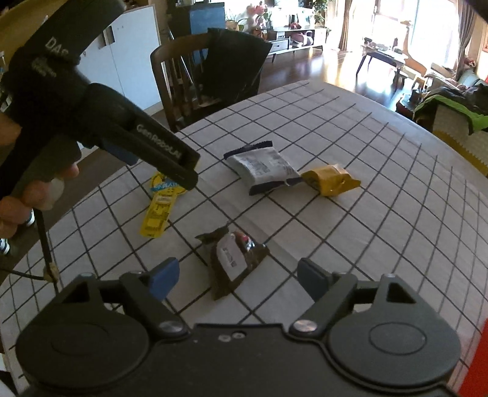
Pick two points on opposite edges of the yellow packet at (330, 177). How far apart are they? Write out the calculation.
Physical span ≈ 3.4 cm
Edge pixels: (326, 165), (336, 195)
Apparent span = sqrt((336 - 326)^2 + (195 - 165)^2) = 32 px
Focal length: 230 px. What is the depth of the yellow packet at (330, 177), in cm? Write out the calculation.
Distance = focal length * physical span / apparent span = 230 * 3.4 / 32 = 24.4 cm
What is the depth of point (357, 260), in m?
0.194
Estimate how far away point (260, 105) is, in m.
0.368
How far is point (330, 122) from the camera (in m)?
0.333
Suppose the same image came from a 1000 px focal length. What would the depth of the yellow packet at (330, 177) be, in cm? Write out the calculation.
Distance = focal length * physical span / apparent span = 1000 * 3.4 / 32 = 106.2 cm
